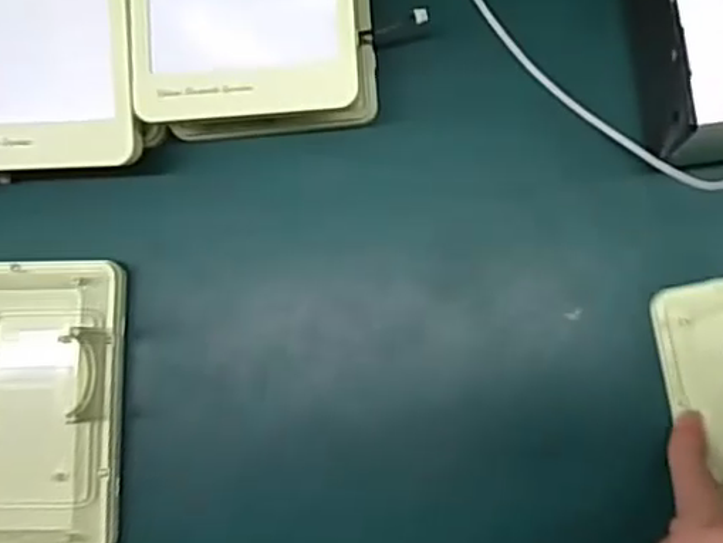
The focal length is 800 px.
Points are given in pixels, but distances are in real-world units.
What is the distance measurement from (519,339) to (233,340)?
135mm

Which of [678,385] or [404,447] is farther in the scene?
[404,447]

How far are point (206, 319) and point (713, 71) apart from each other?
0.835 feet

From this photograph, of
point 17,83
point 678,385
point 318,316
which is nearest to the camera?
point 678,385

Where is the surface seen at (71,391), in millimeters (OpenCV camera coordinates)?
(-129, 54, 379)

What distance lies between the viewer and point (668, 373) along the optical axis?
1.136ft

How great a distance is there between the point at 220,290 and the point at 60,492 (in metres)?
0.112

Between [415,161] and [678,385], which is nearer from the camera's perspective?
[678,385]

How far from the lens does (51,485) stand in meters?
0.372

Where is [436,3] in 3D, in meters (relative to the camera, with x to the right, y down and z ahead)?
(0.037, -0.130, 0.382)

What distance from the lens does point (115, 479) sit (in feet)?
1.255

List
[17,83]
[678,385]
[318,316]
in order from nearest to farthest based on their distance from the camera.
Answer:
1. [678,385]
2. [318,316]
3. [17,83]

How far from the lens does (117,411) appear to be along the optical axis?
0.384 metres

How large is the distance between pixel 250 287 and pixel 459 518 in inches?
5.89

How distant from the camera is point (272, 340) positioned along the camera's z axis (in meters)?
0.381

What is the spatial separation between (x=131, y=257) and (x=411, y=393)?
0.153 m

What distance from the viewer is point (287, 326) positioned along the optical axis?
379 millimetres

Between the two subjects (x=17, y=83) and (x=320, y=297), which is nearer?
(x=320, y=297)

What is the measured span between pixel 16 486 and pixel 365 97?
237 mm

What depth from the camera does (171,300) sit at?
0.405 metres

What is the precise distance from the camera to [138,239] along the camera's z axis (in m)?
0.408

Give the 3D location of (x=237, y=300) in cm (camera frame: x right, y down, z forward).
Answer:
(-5.8, 1.4, 39.4)

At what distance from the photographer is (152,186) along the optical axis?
404 mm
